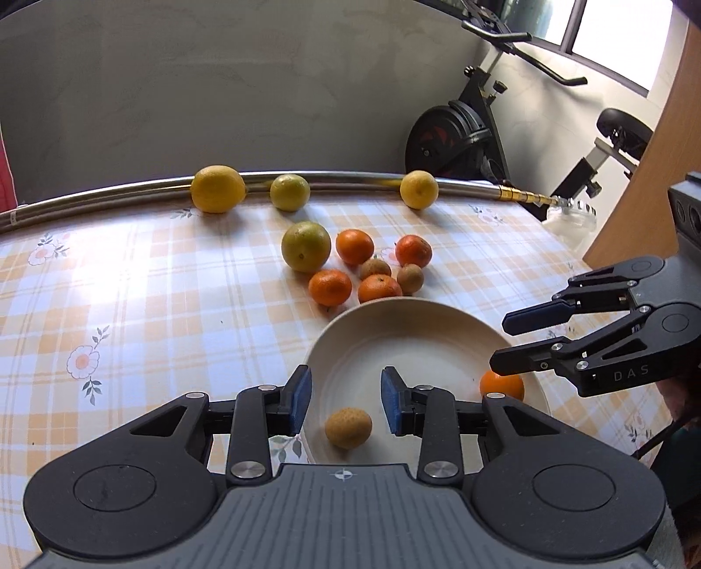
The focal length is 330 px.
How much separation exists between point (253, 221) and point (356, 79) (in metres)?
1.215

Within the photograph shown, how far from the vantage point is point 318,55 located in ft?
3.514

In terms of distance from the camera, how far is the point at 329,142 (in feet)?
4.574

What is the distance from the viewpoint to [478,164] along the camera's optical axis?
3.599 ft

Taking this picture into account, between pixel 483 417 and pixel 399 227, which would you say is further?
pixel 399 227

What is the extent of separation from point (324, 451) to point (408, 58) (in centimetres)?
157.7

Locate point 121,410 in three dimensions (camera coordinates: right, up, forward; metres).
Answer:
(-0.151, -0.078, 0.175)

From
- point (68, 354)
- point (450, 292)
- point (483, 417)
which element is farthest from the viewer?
point (450, 292)

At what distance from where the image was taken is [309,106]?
1234mm

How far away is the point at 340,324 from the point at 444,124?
1.267 metres

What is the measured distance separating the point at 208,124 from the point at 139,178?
0.384 m

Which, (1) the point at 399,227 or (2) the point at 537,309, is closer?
(2) the point at 537,309

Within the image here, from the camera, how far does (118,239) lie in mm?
290

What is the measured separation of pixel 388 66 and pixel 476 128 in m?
0.511

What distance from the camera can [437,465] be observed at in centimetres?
6.2

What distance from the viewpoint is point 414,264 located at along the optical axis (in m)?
0.316

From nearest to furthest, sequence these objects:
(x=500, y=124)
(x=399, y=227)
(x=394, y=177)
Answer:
(x=399, y=227)
(x=394, y=177)
(x=500, y=124)

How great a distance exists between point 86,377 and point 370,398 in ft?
0.705

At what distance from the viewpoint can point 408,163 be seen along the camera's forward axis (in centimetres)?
144.3

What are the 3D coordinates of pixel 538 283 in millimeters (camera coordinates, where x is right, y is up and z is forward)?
(262, 16, 390)

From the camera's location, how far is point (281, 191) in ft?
1.189

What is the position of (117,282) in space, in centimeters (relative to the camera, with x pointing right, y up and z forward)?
(-21.0, 1.2, 25.0)
